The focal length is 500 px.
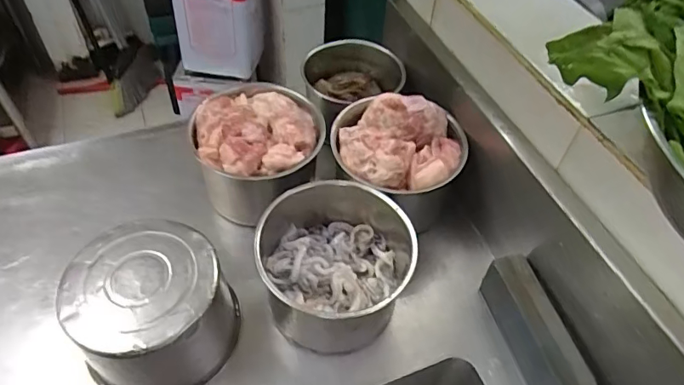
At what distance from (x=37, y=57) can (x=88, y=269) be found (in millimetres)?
2422

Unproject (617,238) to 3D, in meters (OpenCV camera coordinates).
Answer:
(0.308, 0.052, 0.556)

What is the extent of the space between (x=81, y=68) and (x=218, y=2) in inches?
41.81

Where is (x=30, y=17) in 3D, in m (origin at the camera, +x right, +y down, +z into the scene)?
(-1.467, -0.823, 2.339)

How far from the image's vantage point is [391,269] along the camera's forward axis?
0.621 metres

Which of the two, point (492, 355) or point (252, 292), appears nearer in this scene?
point (492, 355)

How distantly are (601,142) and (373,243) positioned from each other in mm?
281

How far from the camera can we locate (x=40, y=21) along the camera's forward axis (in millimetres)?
2373

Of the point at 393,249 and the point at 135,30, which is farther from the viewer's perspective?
the point at 135,30

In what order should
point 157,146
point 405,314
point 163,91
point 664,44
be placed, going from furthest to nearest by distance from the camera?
1. point 163,91
2. point 157,146
3. point 405,314
4. point 664,44

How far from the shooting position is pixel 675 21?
0.390 meters

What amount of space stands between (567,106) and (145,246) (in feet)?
1.567

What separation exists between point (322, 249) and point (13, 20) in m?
2.473

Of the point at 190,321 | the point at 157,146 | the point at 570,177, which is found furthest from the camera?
the point at 157,146

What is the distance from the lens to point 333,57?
0.848 meters

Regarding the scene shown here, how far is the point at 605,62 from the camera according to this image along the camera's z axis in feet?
1.272

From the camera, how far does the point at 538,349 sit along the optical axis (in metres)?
0.538

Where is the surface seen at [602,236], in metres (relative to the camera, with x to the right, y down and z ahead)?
(0.297, 0.050, 0.566)

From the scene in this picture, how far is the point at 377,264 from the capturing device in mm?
618

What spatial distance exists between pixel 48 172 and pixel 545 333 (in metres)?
0.731

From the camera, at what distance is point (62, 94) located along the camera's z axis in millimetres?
2446

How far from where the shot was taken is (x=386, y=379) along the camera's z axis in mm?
561

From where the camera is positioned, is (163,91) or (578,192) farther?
(163,91)
